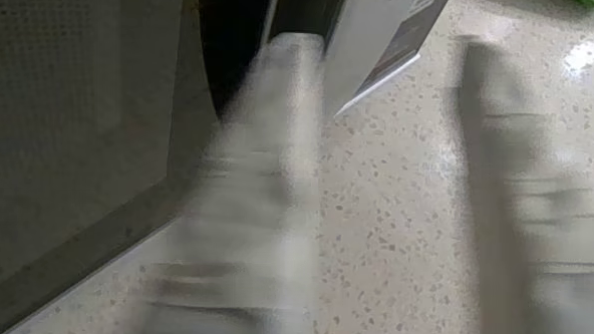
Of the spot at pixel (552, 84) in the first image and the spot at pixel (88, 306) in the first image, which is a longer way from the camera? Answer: The spot at pixel (552, 84) in the first image
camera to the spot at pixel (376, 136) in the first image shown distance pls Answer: 32.9 cm
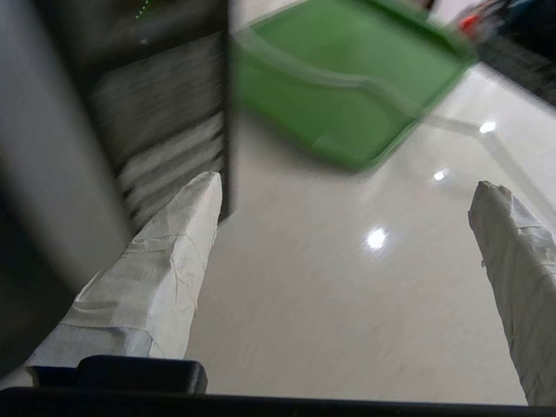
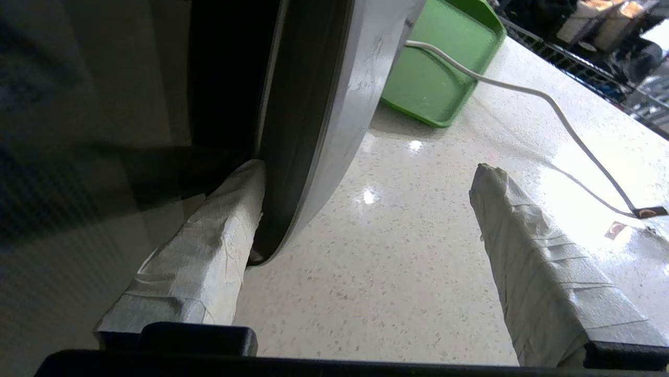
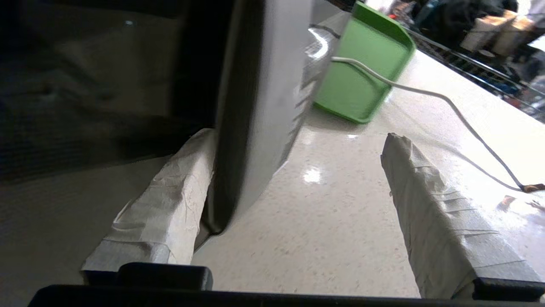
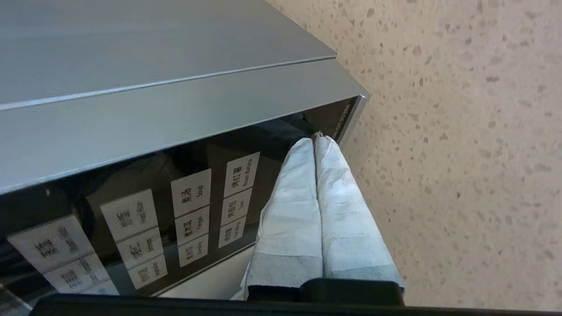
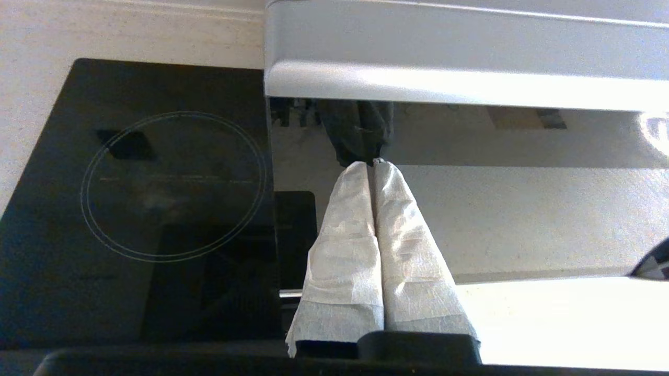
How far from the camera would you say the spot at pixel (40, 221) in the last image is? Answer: 30.6 cm
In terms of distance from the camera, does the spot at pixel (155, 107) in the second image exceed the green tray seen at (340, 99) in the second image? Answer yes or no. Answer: No
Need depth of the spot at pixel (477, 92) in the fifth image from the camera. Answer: 15.1 cm
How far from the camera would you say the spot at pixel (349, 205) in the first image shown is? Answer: 30.9 cm
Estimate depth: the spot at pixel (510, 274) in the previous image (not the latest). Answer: 17.2 cm
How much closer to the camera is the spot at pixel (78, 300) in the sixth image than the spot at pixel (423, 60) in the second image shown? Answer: 30.6 cm
